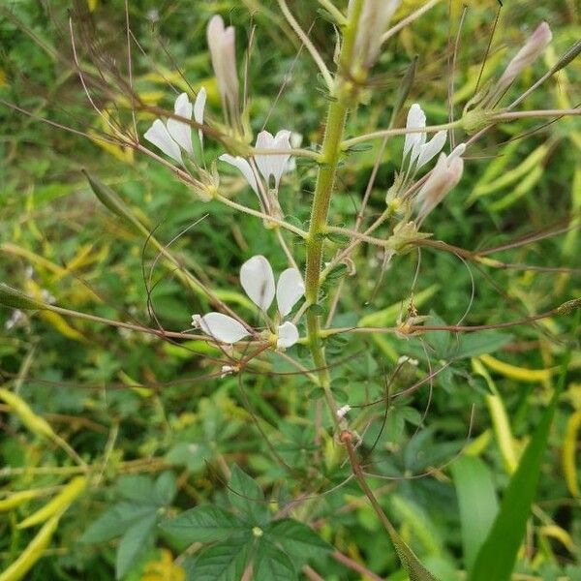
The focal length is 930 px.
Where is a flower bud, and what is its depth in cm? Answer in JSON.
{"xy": [224, 60], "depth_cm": 31.4}
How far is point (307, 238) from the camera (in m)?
0.37
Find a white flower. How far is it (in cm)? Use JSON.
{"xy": [262, 300], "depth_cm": 37.5}
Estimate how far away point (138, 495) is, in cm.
54.3
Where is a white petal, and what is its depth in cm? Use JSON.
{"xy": [179, 126], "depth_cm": 37.7}
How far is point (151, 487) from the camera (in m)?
0.55
